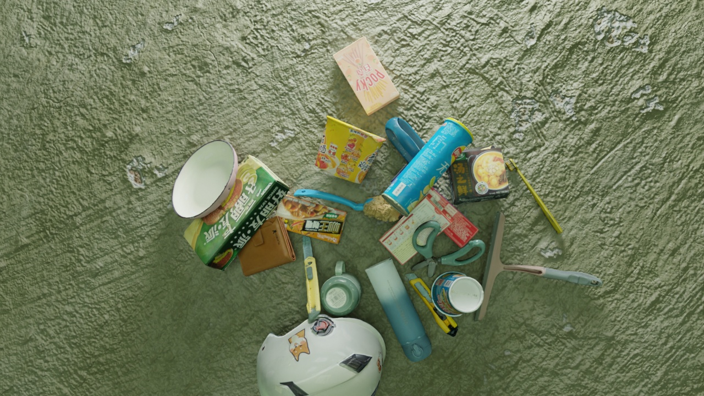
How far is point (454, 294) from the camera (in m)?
0.991
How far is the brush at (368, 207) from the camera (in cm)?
110.5
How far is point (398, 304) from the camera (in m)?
1.045
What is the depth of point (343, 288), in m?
1.034
